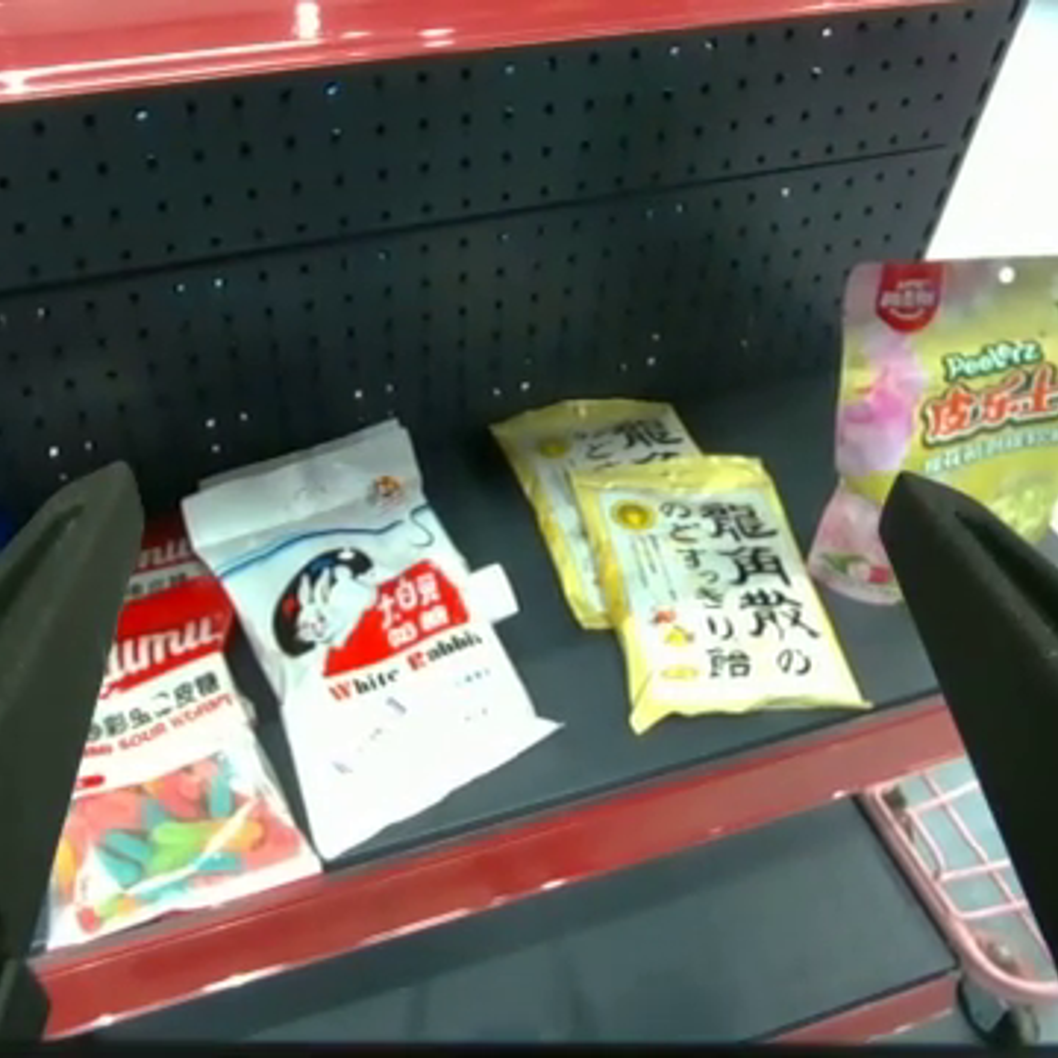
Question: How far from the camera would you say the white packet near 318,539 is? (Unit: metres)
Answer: 0.552 metres

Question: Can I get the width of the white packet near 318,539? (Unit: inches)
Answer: 4.9 inches

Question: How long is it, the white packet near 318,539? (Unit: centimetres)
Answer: 21.5 centimetres

